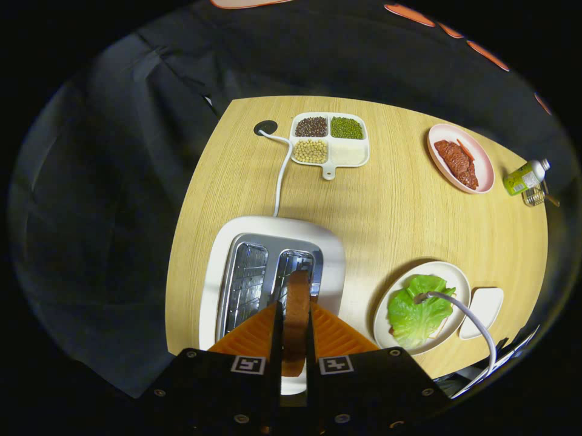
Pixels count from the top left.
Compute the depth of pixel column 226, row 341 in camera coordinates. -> Roughly 82 millimetres from the viewpoint.
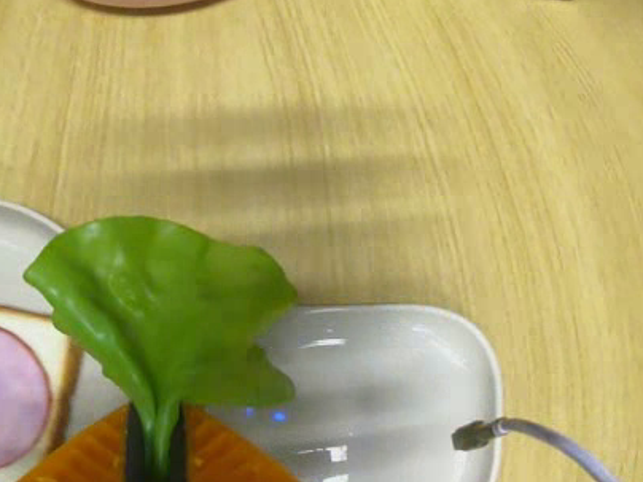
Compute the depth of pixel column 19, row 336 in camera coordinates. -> Roughly 210 millimetres from the viewpoint.
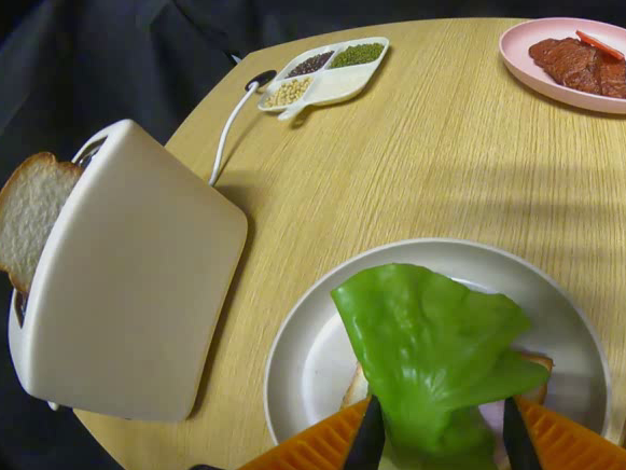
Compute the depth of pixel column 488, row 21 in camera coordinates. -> Roughly 383 millimetres from the viewpoint.
